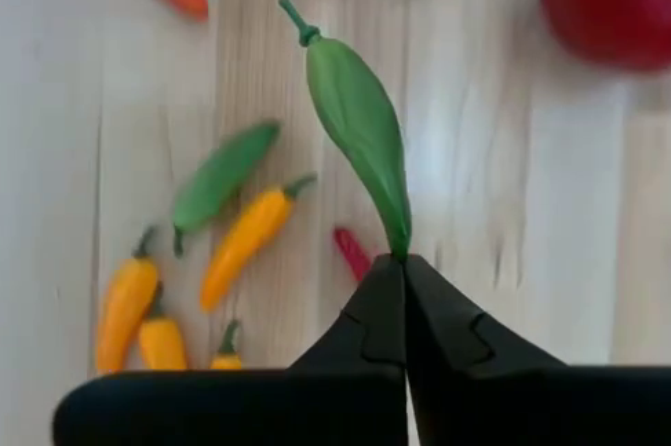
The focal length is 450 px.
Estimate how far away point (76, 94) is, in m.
0.173
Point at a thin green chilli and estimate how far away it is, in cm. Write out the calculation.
Position in the image: (361, 113)
Edges: (328, 134), (391, 103)
Size in the image = √((391 - 328)² + (134 - 103)²) = 70 px
True size ≈ 1.8 cm
Depth = focal length × true size / size in the image = 450 × 1.8 / 70 = 11.6 cm
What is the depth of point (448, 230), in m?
0.189
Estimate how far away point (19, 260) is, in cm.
17.4
